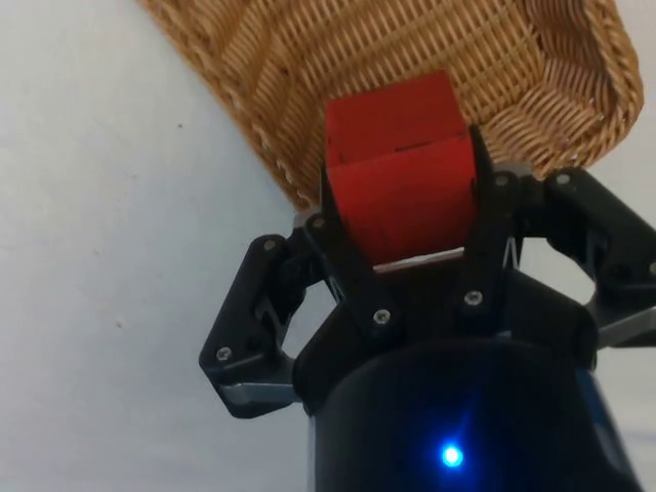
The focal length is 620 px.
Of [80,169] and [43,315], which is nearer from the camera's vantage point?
[80,169]

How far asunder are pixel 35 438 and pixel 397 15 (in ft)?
1.56

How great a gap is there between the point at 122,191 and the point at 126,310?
0.350 feet

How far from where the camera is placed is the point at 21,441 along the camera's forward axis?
566 millimetres

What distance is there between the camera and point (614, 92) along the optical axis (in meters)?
0.34

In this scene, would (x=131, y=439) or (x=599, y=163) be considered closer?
(x=599, y=163)

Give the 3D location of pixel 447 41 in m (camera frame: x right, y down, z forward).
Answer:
(0.068, -0.124, 0.360)

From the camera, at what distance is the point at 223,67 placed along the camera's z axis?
317 mm

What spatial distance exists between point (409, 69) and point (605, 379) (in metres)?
0.35

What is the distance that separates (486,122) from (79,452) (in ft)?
1.52

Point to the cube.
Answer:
[401, 164]

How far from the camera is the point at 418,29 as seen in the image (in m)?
0.35

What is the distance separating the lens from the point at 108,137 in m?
0.40

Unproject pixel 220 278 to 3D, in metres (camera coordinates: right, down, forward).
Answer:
(-0.082, 0.016, 0.468)

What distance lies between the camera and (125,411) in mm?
550

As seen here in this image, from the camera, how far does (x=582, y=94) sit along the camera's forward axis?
1.171 feet

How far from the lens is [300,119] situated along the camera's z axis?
366 mm

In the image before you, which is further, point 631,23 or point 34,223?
point 34,223

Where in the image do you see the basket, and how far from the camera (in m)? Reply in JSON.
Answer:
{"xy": [533, 72], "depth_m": 0.375}
